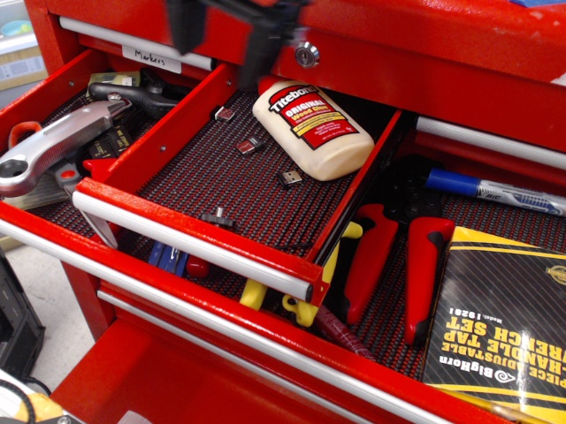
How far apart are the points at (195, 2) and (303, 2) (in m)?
0.081
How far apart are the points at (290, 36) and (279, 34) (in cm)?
0.7
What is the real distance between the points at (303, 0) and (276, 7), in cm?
1.9
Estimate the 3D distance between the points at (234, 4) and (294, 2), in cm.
4.1
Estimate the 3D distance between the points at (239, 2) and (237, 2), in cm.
0.1
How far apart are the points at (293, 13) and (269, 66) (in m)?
0.050
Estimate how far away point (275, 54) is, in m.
0.329
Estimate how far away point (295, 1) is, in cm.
28.3
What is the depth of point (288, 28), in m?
0.297
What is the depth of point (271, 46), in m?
0.304
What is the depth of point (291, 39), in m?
0.299
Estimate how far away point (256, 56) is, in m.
0.308
